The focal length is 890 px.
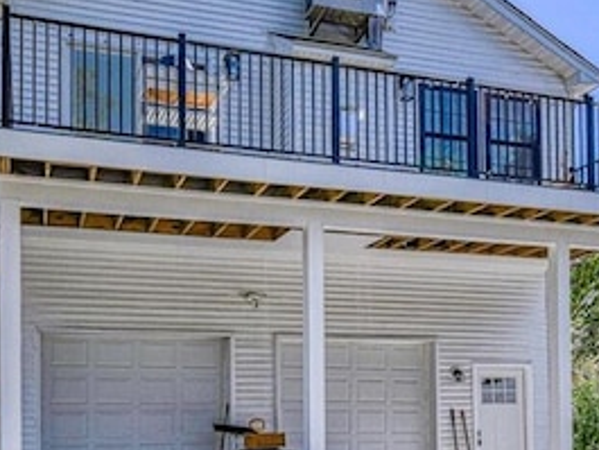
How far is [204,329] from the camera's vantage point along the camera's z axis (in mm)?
11286

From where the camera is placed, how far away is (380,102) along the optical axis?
11.4 m

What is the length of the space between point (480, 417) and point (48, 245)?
610cm

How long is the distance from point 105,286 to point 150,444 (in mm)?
2030

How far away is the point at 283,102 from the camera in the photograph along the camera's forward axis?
10.1 meters

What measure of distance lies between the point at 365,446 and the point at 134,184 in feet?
17.1

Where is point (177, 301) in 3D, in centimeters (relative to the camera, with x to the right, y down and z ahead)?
(-150, 96, 1120)

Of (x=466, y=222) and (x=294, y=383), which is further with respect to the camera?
(x=294, y=383)

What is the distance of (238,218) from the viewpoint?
356 inches

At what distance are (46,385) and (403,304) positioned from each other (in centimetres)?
463

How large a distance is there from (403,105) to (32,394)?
5.54 metres

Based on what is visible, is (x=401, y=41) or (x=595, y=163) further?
(x=401, y=41)

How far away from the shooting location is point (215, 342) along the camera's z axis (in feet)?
37.7

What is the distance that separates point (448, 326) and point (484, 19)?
437cm

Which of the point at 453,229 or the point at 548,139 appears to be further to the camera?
the point at 548,139

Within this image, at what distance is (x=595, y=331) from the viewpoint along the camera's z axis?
29.5 metres

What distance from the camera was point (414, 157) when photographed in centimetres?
1151

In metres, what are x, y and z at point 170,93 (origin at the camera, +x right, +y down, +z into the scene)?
(-1.47, -1.51, 10.50)

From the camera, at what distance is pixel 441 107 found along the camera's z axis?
11.8m

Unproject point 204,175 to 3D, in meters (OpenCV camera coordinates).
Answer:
(-0.87, -0.46, 8.35)

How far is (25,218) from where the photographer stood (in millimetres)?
9935
